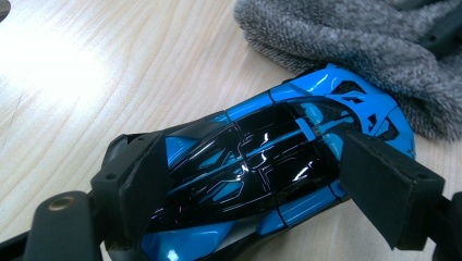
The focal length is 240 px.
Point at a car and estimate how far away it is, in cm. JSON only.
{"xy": [254, 156], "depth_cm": 9.4}
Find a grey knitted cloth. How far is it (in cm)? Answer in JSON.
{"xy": [355, 34], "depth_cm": 12.5}
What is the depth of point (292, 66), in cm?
15.5
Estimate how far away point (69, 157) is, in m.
0.14
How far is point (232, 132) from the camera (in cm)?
9.9
